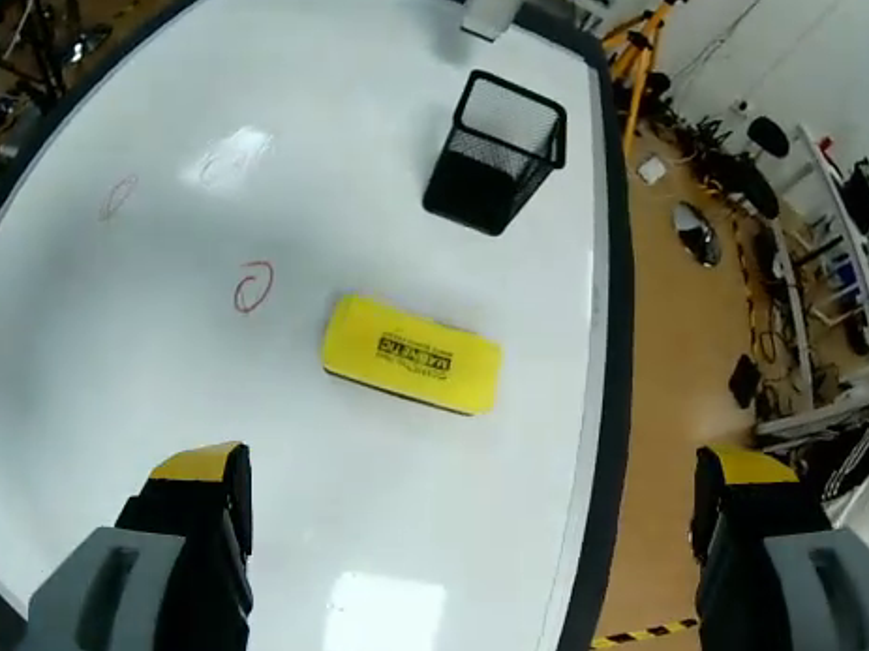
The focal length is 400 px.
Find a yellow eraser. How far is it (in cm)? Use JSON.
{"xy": [395, 351], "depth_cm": 23.0}
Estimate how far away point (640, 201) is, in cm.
175.1
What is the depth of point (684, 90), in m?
2.16
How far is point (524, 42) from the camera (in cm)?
51.0
